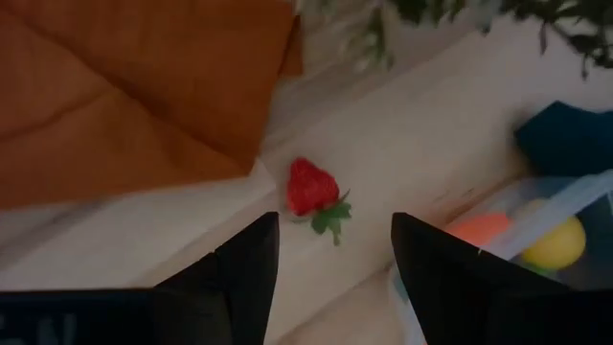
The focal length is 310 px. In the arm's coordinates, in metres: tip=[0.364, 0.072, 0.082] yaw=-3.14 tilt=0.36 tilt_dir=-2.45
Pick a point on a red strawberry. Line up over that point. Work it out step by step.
Red strawberry: at (311, 185)
Going straight down, the gripper lands at: (293, 194)
Error right in the image ~ 0.010 m
Error up in the image ~ 0.005 m
Image right, in the arm's axes = (cos(yaw), sin(yaw)) = (cos(-3.14), sin(-3.14)) = (-1.000, -0.002)
Image up, in the arm's axes = (-sin(yaw), cos(yaw)) = (0.002, -1.000)
Move = error right * image right + error up * image up = 0.010 * (-1.000, -0.002) + 0.005 * (0.002, -1.000) = (-0.010, -0.005) m
Goal = tip + move = (0.364, 0.072) + (-0.010, -0.005) = (0.354, 0.067) m
Distance to move = sqrt((-0.010)**2 + (-0.005)**2) = 0.011 m
Lined up before the move (within 0.02 m)? 0.011 < 0.02, so yes
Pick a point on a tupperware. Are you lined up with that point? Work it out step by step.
Tupperware: at (507, 239)
Going straight down, the gripper lands at: (293, 194)
Error right in the image ~ 0.108 m
Error up in the image ~ -0.023 m
Image right, in the arm's axes = (cos(yaw), sin(yaw)) = (cos(-3.14), sin(-3.14)) = (-1.000, -0.002)
Image up, in the arm's axes = (-sin(yaw), cos(yaw)) = (0.002, -1.000)
Move = error right * image right + error up * image up = 0.108 * (-1.000, -0.002) + (-0.023) * (0.002, -1.000) = (-0.108, 0.023) m
Goal = tip + move = (0.364, 0.072) + (-0.108, 0.023) = (0.256, 0.095) m
Distance to move = sqrt((-0.108)**2 + 0.023**2) = 0.110 m
Lined up (within 0.02 m)? 0.110 >= 0.02, so no
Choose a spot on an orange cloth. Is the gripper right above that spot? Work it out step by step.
Orange cloth: at (125, 86)
Going straight down, the gripper lands at: (293, 194)
Error right in the image ~ -0.084 m
Error up in the image ~ 0.057 m
Image right, in the arm's axes = (cos(yaw), sin(yaw)) = (cos(-3.14), sin(-3.14)) = (-1.000, -0.002)
Image up, in the arm's axes = (-sin(yaw), cos(yaw)) = (0.002, -1.000)
Move = error right * image right + error up * image up = -0.084 * (-1.000, -0.002) + 0.057 * (0.002, -1.000) = (0.084, -0.057) m
Goal = tip + move = (0.364, 0.072) + (0.084, -0.057) = (0.448, 0.015) m
Distance to move = sqrt(0.084**2 + (-0.057)**2) = 0.102 m
Lined up (within 0.02 m)? 0.102 >= 0.02, so no
